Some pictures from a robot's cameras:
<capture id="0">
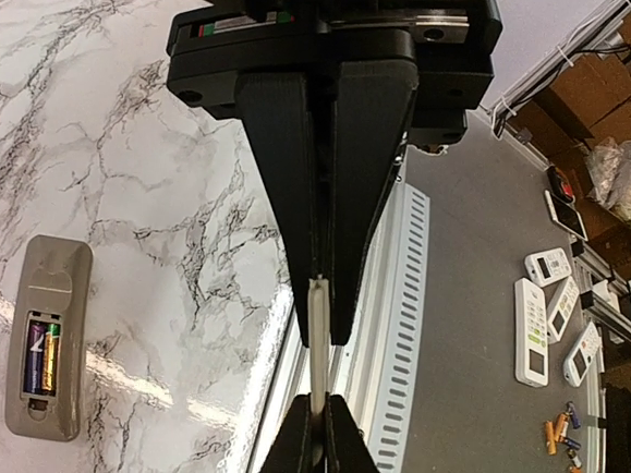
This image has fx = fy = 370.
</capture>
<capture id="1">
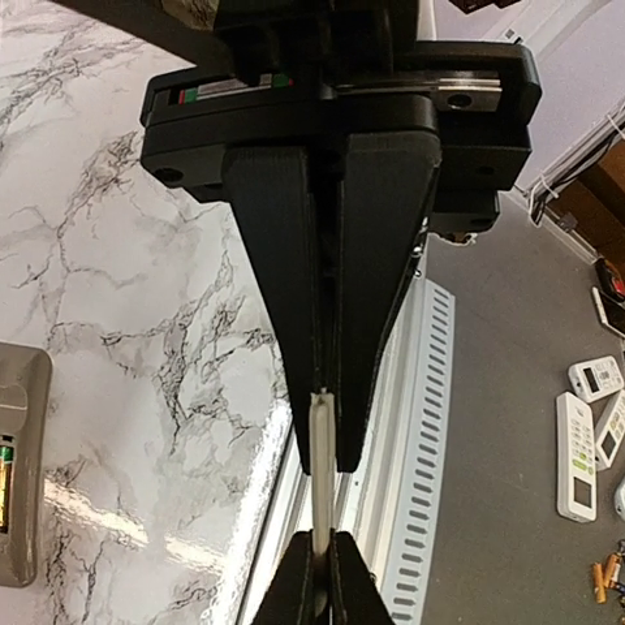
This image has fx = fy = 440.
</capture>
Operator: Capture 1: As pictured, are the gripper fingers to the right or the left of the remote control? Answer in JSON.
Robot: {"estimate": "left"}
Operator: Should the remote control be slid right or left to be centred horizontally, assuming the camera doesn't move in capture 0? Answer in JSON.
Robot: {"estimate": "left"}
